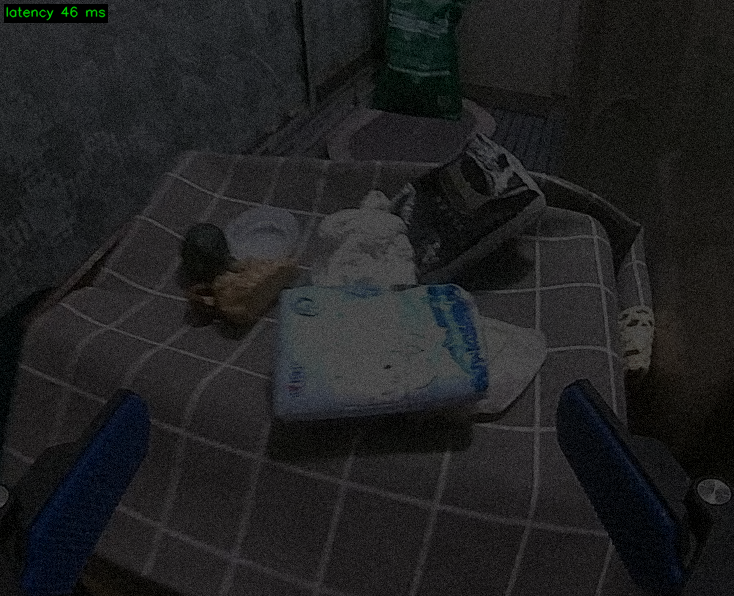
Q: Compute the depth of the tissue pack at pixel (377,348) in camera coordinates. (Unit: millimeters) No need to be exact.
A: 179
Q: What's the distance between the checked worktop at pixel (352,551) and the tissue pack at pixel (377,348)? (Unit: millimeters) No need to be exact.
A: 74
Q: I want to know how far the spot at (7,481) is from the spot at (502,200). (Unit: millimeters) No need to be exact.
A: 275
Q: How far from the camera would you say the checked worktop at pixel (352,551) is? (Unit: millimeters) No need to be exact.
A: 161
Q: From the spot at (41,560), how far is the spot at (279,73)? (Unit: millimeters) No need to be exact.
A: 1094
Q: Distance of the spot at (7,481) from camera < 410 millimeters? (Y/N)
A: Y.
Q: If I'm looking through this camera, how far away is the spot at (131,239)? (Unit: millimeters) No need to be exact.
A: 267
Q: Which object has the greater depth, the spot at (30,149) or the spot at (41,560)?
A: spot at (30,149)
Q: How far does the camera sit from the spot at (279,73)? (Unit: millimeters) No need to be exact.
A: 1008
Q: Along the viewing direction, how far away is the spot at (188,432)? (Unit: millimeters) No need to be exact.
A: 182
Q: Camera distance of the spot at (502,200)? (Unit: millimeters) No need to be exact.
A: 237
